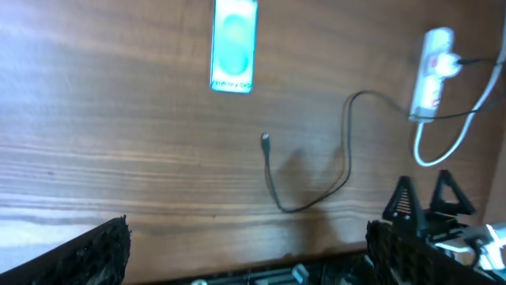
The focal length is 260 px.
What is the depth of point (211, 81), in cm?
40.2
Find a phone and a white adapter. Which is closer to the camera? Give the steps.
Phone: pixel (234, 26), depth ≈ 39.8 cm
White adapter: pixel (439, 67), depth ≈ 53.1 cm
Compare the depths: 39.8 < 53.1
Answer: phone
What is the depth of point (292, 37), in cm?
44.7
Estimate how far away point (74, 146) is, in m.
0.347
